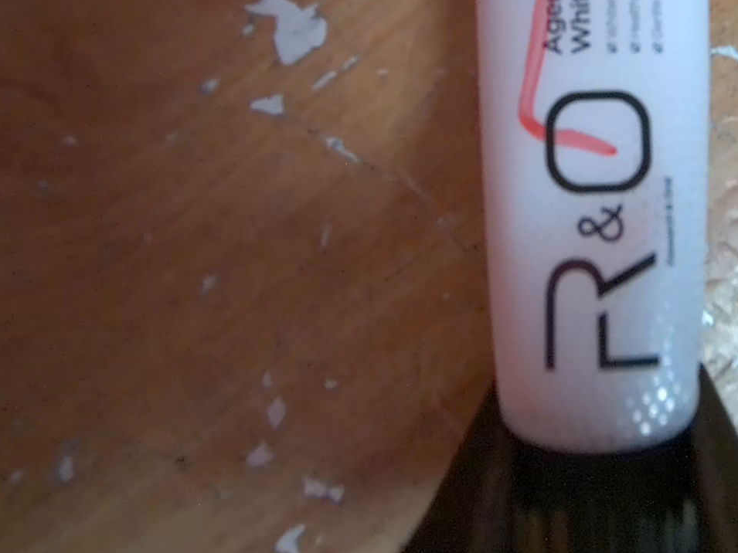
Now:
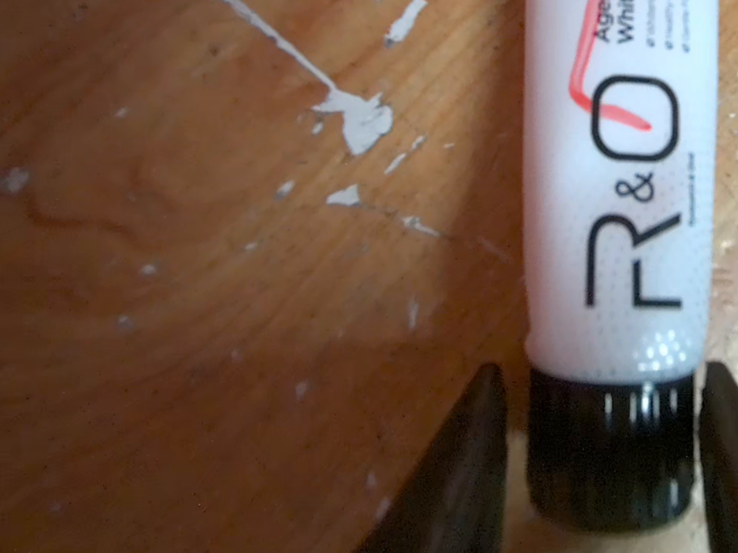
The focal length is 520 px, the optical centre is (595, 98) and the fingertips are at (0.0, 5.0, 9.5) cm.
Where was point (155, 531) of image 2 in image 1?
[63, 381]
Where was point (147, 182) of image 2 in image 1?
[72, 54]
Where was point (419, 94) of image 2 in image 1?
[357, 12]
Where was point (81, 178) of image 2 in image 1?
[8, 38]
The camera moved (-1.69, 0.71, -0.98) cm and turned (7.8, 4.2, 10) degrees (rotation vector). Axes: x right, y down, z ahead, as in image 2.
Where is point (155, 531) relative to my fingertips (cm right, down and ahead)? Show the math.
Same point in image 1: (63, 381)
Lens distortion: small
With the camera's turn undone = (63, 381) rotated by (-7.8, -4.2, -10) degrees = (-11, 626)
Disparity in x = -11 − 155 = -166 px
Pixels from centre = -11 − 595 = -606 px
Depth = (focal length × move right − pixels from centre × move ahead) ÷ disparity = (520 × (-1.69) − (-606) × (-0.98)) ÷ (-166) = (-878.8 − 593.88) ÷ (-166) = -1472.68 ÷ (-166) = 8.9 cm
Right of the camera ≈ -7.5 cm
Down from the camera ≈ 7.0 cm
From the fingertips = (right, down, depth) − fingertips = (-7.5, 7.0, 8.9) − (0.0, 5.0, 9.5) = (-7.5, 2.0, -0.6) cm
Between the fingers? no
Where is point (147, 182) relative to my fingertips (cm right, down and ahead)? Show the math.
Same point in image 1: (72, 54)
Lens distortion: small
With the camera's turn undone = (72, 54) rotated by (-7.8, -4.2, -10) degrees = (-10, 228)
Disparity in x = -10 − 147 = -157 px
Pixels from centre = -10 − 595 = -605 px
Depth = (focal length × move right − pixels from centre × move ahead) ÷ disparity = (520 × (-1.69) − (-605) × (-0.98)) ÷ (-157) = (-878.8 − 592.9) ÷ (-157) = -1471.7 ÷ (-157) = 9.4 cm
Right of the camera = (x − centre x) × depth ÷ focal length = (147 − 595) × 9.4 ÷ 520 = -8.1 cm
Down from the camera = (y − centre y) × depth ÷ focal length = (182 − 98) × 9.4 ÷ 520 = 1.5 cm
From the fingertips = (right, down, depth) − fingertips = (-8.1, 1.5, 9.4) − (0.0, 5.0, 9.5) = (-8.1, -3.5, -0.1) cm
Between the fingers? no
